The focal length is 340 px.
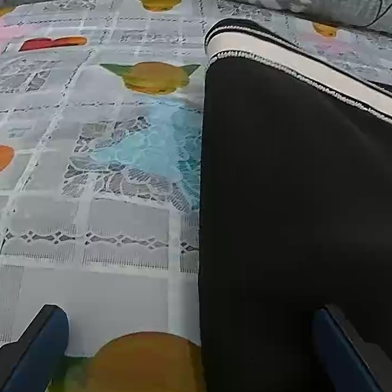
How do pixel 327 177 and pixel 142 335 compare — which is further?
pixel 327 177

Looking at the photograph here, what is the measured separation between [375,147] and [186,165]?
10.8 centimetres

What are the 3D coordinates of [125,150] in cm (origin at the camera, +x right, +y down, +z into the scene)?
(-3.9, -2.6, 18.5)

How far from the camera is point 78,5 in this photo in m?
0.397

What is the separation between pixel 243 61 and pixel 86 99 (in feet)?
0.369

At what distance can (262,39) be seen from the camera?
220 millimetres

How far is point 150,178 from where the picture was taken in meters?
0.170

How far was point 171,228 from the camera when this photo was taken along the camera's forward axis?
148mm

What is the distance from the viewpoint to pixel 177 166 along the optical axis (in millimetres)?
179

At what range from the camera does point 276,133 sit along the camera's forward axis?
0.156m

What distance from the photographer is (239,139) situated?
0.497 ft

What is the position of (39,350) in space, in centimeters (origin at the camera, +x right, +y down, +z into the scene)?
(-4.5, 4.4, 8.3)

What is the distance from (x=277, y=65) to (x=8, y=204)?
0.178 meters

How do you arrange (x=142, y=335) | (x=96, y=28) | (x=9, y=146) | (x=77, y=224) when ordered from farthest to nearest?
(x=96, y=28), (x=9, y=146), (x=77, y=224), (x=142, y=335)

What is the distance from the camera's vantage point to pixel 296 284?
0.113 m

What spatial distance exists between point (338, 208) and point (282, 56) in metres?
0.129

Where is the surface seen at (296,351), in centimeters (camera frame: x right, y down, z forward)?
(3.3, 5.1, 10.0)

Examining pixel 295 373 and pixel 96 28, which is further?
pixel 96 28

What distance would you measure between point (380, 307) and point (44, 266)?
0.436ft

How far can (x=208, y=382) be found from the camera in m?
0.098

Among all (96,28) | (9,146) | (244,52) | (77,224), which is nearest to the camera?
(77,224)

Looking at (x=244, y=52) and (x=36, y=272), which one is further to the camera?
(x=244, y=52)

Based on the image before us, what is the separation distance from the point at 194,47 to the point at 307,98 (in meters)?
0.205
